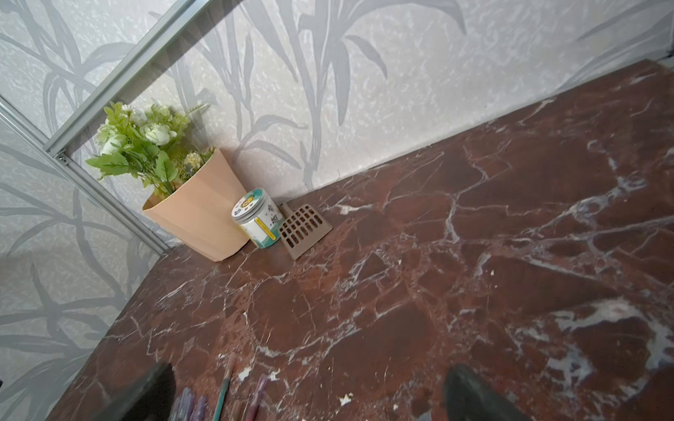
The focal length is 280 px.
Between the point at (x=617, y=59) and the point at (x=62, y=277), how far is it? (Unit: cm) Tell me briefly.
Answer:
The real-world distance between the point at (x=62, y=277) and the point at (x=617, y=59) is approximately 119.0 cm.
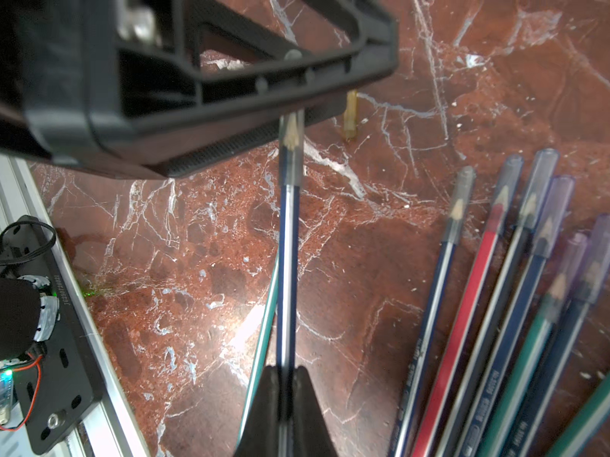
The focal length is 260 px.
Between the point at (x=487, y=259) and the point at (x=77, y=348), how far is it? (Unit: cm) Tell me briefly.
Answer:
The real-world distance between the point at (x=77, y=348) and the point at (x=487, y=259) is approximately 29.8 cm.
